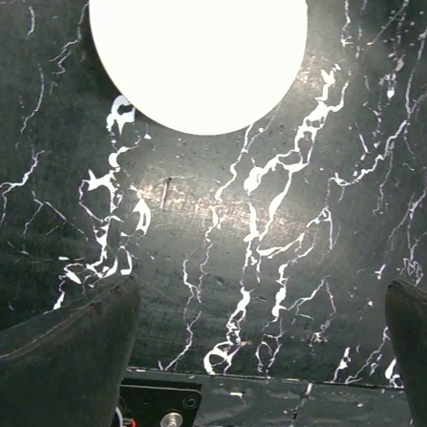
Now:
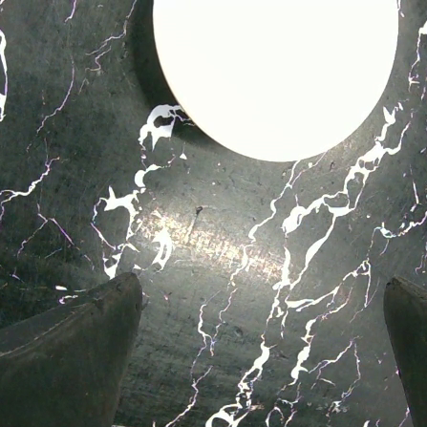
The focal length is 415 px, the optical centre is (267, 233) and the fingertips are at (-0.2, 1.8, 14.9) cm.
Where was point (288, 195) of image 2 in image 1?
[244, 158]
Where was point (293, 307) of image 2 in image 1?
[265, 255]
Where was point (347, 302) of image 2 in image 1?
[313, 246]
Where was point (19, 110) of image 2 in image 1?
[3, 115]
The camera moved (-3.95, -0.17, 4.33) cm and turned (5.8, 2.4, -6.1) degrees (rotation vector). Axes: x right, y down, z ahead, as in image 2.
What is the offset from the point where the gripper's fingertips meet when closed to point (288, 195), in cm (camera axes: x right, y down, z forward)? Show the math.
In image 1: (244, 158)
Lens distortion: small
With the camera's turn undone = (244, 158) rotated by (-5.8, -2.4, 6.1) degrees = (233, 198)
Shift in x = 233 - 288 = -55 px
Pixels from centre = 233 - 267 = -34 px
Depth = (focal length * move right - pixels from centre * move ahead) / shift = (415 * (-3.95) - (-34) * 4.33) / (-55) = (-1639.25 - (-147.22)) / (-55) = -1492.03 / (-55) = 27.1 cm
Right of the camera = (x - centre x) * depth / focal length = (288 - 267) * 27.1 / 415 = 1.4 cm
Down from the camera = (y - centre y) * depth / focal length = (195 - 233) * 27.1 / 415 = -2.5 cm
From the fingertips = (right, down, depth) - fingertips = (1.4, -2.5, 27.1) - (-0.2, 1.8, 14.9) = (1.6, -4.3, 12.2) cm
Is that point where the fingertips would close? no
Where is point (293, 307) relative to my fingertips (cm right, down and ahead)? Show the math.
In image 1: (265, 255)
Lens distortion: small
With the camera's turn undone = (265, 255) rotated by (-5.8, -2.4, 6.1) degrees = (243, 296)
Shift in x = 243 - 293 = -50 px
Pixels from centre = 243 - 267 = -24 px
Depth = (focal length * move right - pixels from centre * move ahead) / shift = (415 * (-3.95) - (-24) * 4.33) / (-50) = (-1639.25 - (-103.92)) / (-50) = -1535.33 / (-50) = 30.7 cm
Right of the camera = (x - centre x) * depth / focal length = (293 - 267) * 30.7 / 415 = 1.9 cm
Down from the camera = (y - centre y) * depth / focal length = (307 - 233) * 30.7 / 415 = 5.5 cm
From the fingertips = (right, down, depth) - fingertips = (1.9, 5.5, 30.7) - (-0.2, 1.8, 14.9) = (2.1, 3.7, 15.8) cm
Is that point where the fingertips would close? no
